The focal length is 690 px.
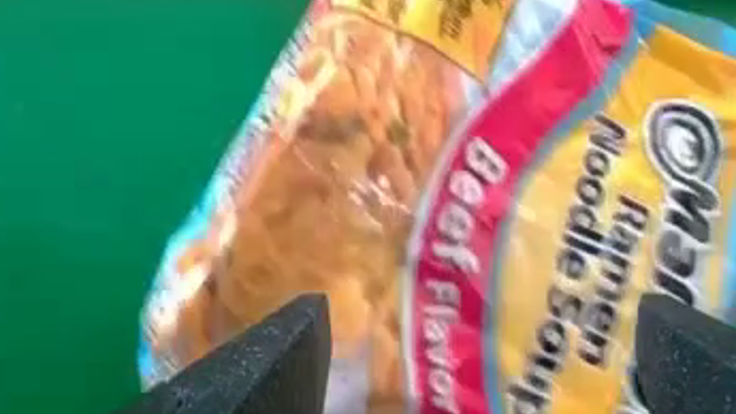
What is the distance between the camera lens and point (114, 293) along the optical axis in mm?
141

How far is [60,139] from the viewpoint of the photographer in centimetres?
14.7

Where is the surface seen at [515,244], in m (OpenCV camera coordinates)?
(0.028, 0.007, 0.131)

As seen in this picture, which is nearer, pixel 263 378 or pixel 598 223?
pixel 263 378

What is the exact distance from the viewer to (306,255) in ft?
0.393

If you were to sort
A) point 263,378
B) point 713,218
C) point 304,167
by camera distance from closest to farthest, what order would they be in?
point 263,378 → point 304,167 → point 713,218

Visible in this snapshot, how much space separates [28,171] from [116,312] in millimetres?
34

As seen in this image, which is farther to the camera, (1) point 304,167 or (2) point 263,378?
(1) point 304,167

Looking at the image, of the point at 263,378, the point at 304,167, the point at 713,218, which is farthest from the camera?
the point at 713,218

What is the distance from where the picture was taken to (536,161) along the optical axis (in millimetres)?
137

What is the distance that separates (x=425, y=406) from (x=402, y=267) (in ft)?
0.080

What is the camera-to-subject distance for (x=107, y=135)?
0.149 m

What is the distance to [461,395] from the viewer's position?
12.2 centimetres

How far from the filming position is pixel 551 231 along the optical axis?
134 mm

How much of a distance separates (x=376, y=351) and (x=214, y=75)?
3.01 inches

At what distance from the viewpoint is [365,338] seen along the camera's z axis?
12.0 centimetres

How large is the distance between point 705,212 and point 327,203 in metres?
0.085

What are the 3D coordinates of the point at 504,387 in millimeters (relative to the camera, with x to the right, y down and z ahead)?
(25, 33, 124)

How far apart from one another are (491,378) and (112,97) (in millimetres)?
98

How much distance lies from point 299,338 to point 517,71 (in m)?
0.079

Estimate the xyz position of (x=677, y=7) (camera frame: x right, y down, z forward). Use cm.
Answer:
(9.3, -6.0, 20.0)

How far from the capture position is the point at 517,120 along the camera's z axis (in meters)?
0.138

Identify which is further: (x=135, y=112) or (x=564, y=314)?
(x=135, y=112)
